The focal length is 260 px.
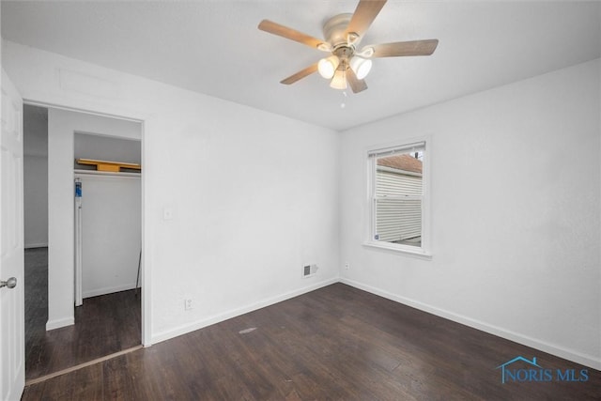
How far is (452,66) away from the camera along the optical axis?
2.23m

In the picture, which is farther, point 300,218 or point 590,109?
point 300,218

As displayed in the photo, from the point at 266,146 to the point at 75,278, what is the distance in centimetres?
296

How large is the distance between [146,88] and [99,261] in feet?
8.92

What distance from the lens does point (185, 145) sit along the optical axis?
2689 mm

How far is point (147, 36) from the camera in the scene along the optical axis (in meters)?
1.84

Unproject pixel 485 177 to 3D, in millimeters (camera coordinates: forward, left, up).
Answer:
(2748, -1986, 253)

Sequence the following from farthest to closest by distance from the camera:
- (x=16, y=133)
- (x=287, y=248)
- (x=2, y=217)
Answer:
(x=287, y=248), (x=16, y=133), (x=2, y=217)

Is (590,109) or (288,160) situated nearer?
(590,109)

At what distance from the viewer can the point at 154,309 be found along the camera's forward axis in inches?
98.3

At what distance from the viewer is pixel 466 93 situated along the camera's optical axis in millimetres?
2809

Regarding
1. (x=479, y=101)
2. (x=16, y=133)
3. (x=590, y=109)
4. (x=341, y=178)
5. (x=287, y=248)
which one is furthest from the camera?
(x=341, y=178)

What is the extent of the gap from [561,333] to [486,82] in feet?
8.00

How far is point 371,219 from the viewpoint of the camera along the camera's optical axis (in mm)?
3904

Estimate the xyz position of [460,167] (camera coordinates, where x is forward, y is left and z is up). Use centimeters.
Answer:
(293, -184, 38)

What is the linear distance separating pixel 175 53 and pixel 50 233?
7.74 ft

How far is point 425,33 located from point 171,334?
3446 mm

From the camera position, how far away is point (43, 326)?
2.77 m

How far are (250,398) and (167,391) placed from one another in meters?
0.63

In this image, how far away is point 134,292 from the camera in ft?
12.6

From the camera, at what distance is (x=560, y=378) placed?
2.03 m

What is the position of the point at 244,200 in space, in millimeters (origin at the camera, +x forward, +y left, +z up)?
(3168, 693, 0)

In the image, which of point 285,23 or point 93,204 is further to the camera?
point 93,204
